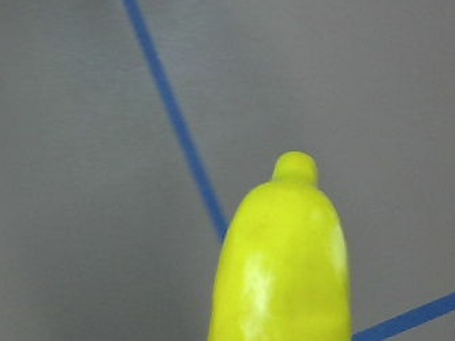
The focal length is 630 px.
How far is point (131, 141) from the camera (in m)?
0.47
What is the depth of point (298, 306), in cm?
13.3
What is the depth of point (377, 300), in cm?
42.3
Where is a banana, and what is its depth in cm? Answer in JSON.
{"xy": [279, 333], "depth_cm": 12.9}
